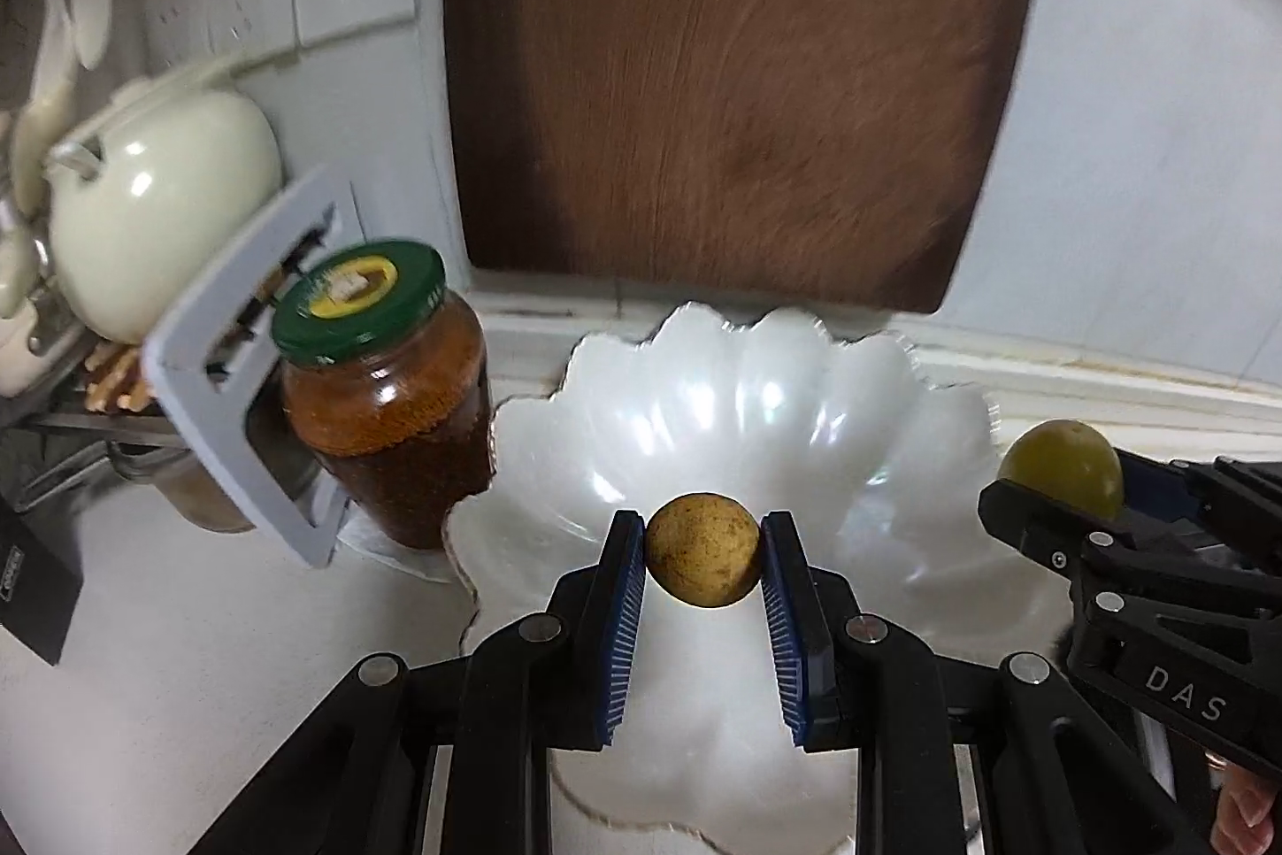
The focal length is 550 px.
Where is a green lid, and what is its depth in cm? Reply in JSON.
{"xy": [371, 292], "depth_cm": 18.7}
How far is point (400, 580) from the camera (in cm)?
24.7
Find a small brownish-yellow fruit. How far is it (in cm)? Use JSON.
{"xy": [700, 543], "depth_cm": 10.9}
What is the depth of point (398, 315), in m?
0.181
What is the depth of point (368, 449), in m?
0.190
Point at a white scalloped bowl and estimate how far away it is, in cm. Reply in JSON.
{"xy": [774, 415], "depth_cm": 32.2}
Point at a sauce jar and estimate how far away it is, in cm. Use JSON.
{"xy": [386, 356], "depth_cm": 18.5}
